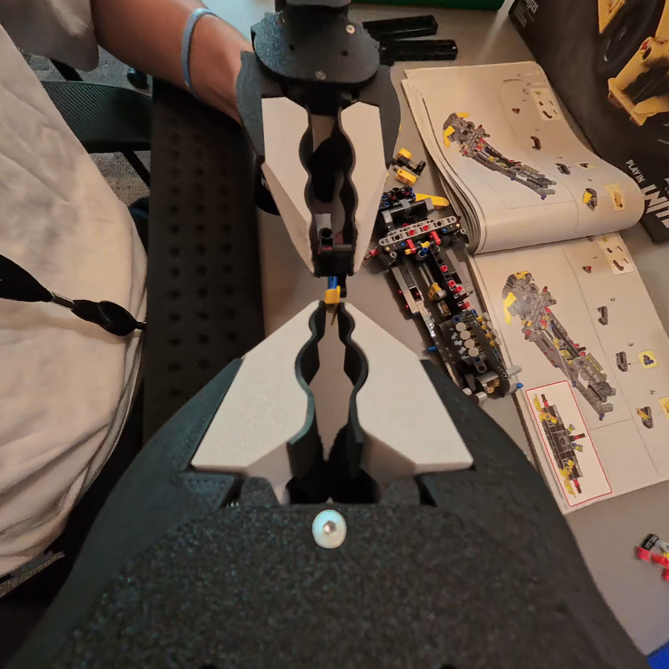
### Determine whether the spot at 292,217 is located at a distance greater than 32 cm from the camera.
no

### How much more remote from the camera is the spot at 158,47 than the spot at 515,459, in centimetres? Leave out the unit.
19.0

### Report the depth value at the spot at 376,69. Use centimetres. Leave out the unit.
16.6

